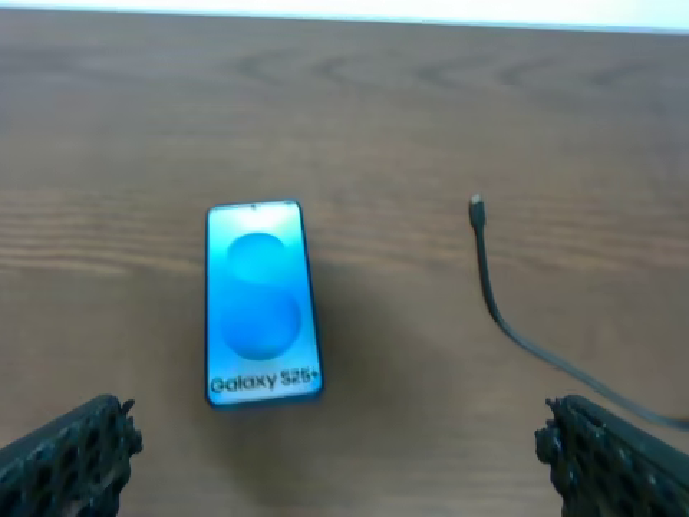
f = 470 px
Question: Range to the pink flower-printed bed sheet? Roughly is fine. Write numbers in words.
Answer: no pink flower-printed bed sheet visible

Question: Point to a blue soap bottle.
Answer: blue soap bottle not found

Question: Which of the two, the point at (362, 81) or the phone, is further from the camera?
Answer: the point at (362, 81)

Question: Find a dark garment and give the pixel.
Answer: not in view

